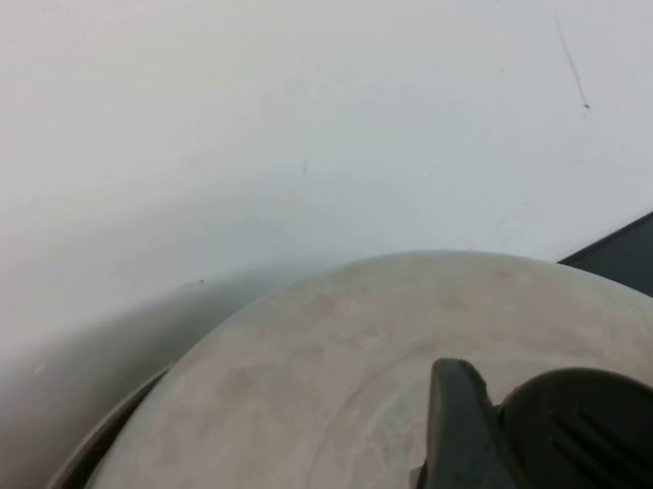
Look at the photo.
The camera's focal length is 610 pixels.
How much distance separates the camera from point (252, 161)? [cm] Looks like 19.5 centimetres.
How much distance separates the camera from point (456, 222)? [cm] Looks like 24.5 centimetres.
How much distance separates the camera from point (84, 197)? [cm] Looks like 17.2 centimetres.
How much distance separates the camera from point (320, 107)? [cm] Looks like 20.3 centimetres.
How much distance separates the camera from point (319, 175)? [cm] Looks like 20.9 centimetres.
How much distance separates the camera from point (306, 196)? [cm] Looks like 20.8 centimetres.
